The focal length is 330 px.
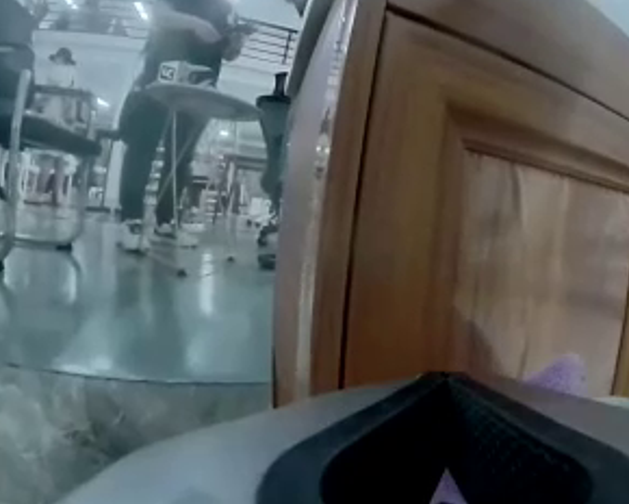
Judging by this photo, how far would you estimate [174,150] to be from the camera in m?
1.541

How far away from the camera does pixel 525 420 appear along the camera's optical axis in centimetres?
6.6

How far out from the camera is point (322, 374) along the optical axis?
0.435 feet

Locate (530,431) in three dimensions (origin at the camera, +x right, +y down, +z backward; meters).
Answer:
(0.046, 0.044, -0.061)

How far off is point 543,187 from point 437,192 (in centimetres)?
7.4

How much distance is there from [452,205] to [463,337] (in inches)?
2.69

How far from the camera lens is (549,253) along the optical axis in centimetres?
15.5

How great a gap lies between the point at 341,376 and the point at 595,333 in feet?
0.596

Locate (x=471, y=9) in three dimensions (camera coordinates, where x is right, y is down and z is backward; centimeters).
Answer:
(6.7, -11.7, -11.9)

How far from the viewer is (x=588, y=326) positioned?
0.168 m

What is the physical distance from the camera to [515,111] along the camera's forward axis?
0.132 metres

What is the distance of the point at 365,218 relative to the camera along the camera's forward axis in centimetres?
12.9

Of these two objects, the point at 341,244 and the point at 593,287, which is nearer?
the point at 341,244

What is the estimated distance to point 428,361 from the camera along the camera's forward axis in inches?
5.71

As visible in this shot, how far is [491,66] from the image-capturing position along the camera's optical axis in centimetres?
12.6

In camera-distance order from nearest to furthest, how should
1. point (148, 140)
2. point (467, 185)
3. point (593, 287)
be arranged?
1. point (467, 185)
2. point (593, 287)
3. point (148, 140)

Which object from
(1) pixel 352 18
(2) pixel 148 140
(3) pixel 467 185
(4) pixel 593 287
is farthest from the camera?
(2) pixel 148 140

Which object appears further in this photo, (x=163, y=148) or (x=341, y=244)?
(x=163, y=148)

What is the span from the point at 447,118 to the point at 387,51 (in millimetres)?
40

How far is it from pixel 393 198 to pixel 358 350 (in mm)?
64

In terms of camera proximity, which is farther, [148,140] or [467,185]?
[148,140]

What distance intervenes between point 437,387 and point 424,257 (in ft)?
0.189

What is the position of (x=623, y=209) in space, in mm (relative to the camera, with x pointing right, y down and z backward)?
(213, -26, -161)
